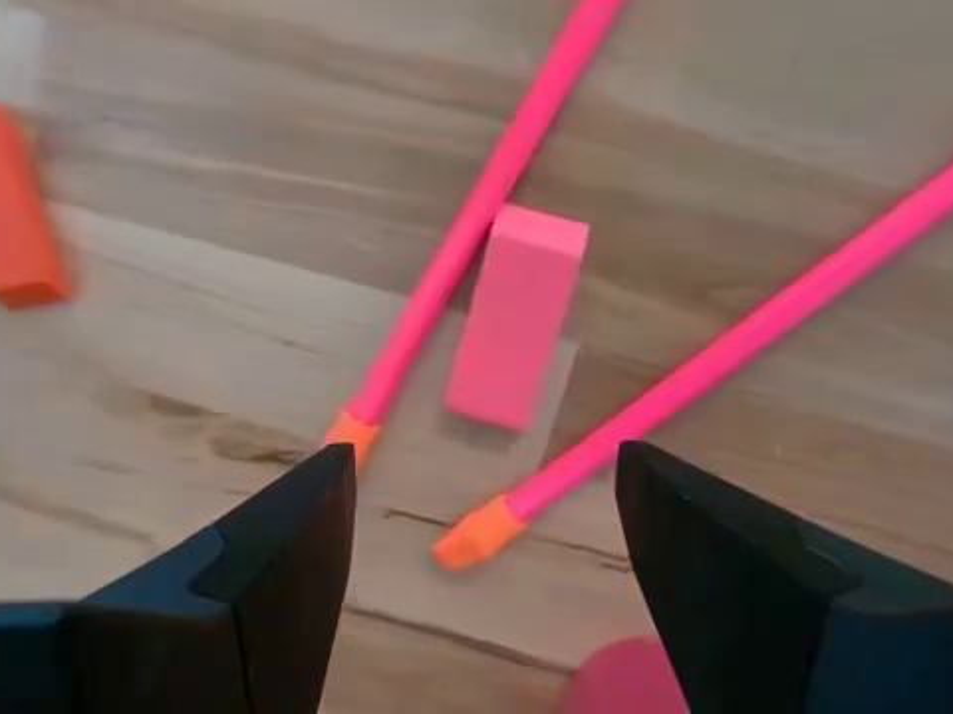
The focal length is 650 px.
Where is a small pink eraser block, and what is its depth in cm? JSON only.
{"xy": [537, 240], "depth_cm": 13.7}
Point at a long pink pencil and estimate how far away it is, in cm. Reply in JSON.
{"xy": [471, 544], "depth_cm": 16.3}
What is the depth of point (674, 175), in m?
0.14
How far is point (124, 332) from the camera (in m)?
0.17
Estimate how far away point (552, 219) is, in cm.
14.0
